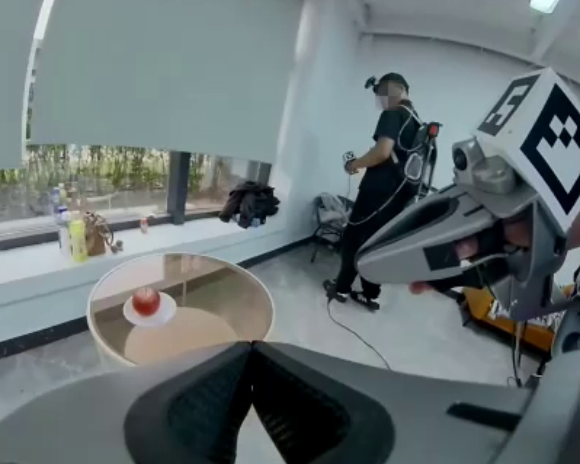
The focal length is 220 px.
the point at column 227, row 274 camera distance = 99.7 centimeters.
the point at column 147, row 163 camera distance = 123.8 centimeters.
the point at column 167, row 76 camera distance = 97.3 centimeters.
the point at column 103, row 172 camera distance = 100.3 centimeters.
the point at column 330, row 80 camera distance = 214.0 centimeters.
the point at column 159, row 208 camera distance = 142.5 centimeters.
